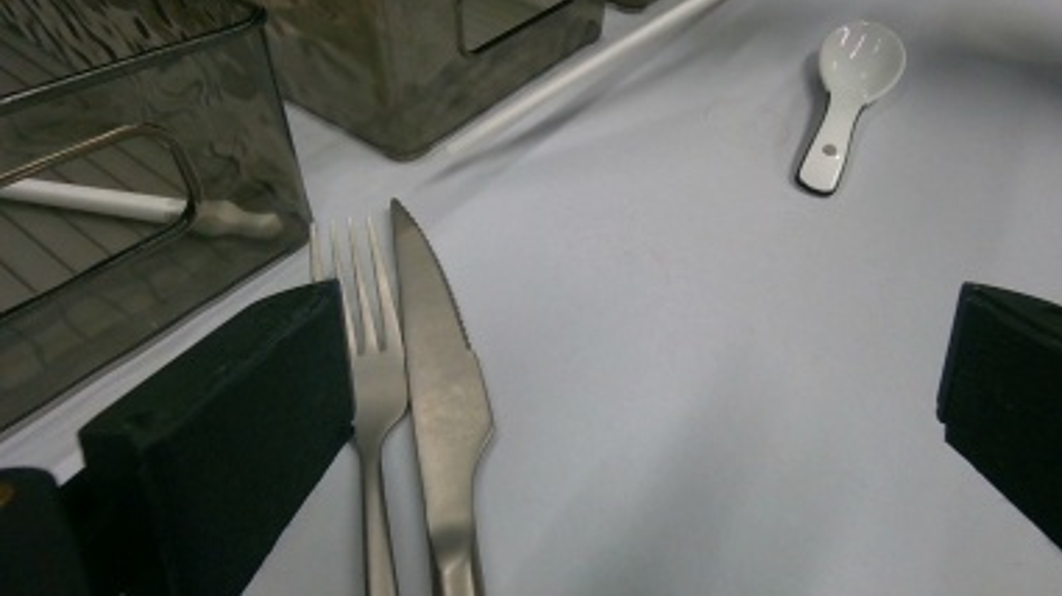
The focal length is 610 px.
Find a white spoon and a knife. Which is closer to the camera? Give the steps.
White spoon: pixel (862, 54), depth: about 30.9 cm
Knife: pixel (450, 396), depth: about 17.1 cm
Comparison: 17.1 < 30.9
Closer: knife
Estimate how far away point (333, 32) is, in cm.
21.1
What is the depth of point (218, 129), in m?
0.159
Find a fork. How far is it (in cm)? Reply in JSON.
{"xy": [374, 352], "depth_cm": 17.9}
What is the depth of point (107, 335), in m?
0.160
